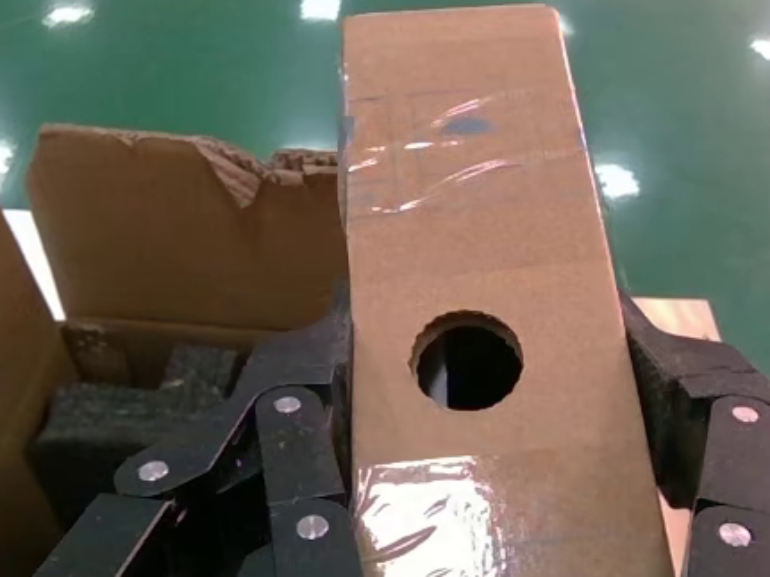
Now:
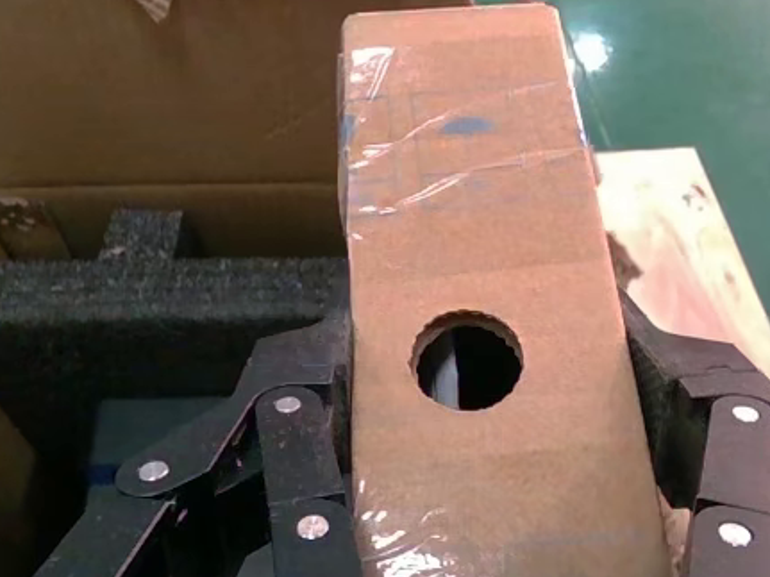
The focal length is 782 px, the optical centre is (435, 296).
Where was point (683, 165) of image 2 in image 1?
[695, 315]
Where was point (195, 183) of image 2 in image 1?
[251, 328]
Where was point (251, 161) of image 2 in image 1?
[301, 316]
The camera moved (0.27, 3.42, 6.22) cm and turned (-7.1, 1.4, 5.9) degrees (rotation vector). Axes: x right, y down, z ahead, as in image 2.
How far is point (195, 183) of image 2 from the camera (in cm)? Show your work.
Same point in image 1: (251, 328)
Lens distortion: small
Corrected for the turn = (251, 328) rotated by (7.1, -1.4, -5.9) degrees = (230, 251)
Parallax in y = 251 − 183 = 68 px
Pixels from centre = 251 − 296 = -45 px
Depth = (focal length × move down − pixels from centre × move ahead) ÷ parallax = (782 × 3.42 − (-45) × 6.22) ÷ 68 = (2674.44 − (-279.9)) ÷ 68 = 2954.34 ÷ 68 = 43.4 cm
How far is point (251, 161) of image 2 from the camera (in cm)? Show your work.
Same point in image 1: (301, 316)
Lens distortion: small
Corrected for the turn = (301, 316) rotated by (7.1, -1.4, -5.9) degrees = (279, 234)
Parallax in y = 234 − 161 = 73 px
Pixels from centre = 234 − 296 = -62 px
Depth = (focal length × move down − pixels from centre × move ahead) ÷ parallax = (782 × 3.42 − (-62) × 6.22) ÷ 73 = (2674.44 − (-385.64)) ÷ 73 = 3060.08 ÷ 73 = 41.9 cm
